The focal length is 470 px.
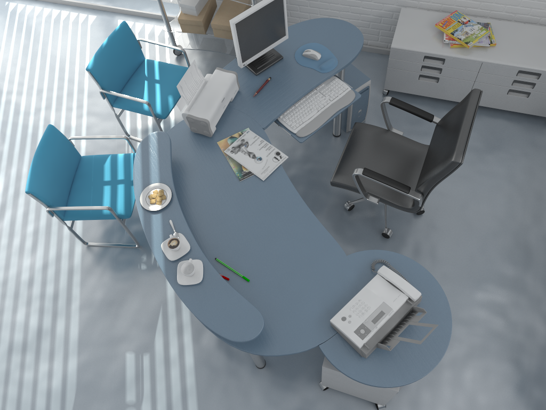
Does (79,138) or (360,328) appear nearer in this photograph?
(360,328)

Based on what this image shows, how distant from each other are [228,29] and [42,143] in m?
1.64

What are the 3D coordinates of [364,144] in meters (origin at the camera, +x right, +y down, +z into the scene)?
(0.57, -0.37, 2.94)

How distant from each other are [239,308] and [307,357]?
943 mm

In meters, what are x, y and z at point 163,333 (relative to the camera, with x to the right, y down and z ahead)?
(-0.67, 0.79, 2.92)

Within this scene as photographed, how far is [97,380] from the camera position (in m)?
2.82

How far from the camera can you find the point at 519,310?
2.81 metres

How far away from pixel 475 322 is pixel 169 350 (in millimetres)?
1841

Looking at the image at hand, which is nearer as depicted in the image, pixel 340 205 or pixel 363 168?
pixel 363 168

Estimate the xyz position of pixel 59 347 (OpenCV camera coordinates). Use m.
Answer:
(-1.32, 0.88, 2.93)

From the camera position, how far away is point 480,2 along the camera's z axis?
331cm

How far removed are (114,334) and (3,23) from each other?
3.39m

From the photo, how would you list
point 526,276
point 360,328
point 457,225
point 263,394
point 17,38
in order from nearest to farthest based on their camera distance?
point 360,328, point 263,394, point 526,276, point 457,225, point 17,38

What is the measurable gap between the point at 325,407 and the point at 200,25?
113 inches

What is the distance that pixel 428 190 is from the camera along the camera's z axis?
2535 millimetres

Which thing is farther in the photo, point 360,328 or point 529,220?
point 529,220

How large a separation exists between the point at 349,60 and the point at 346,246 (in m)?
1.18

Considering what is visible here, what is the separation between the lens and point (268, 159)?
2562mm

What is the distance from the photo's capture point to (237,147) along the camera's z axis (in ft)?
8.60

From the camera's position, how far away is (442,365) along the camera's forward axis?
2.70 metres

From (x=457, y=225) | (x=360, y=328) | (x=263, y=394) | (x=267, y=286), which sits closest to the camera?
(x=360, y=328)

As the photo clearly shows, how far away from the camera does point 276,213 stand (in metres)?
2.41

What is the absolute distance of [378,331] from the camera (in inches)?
78.9
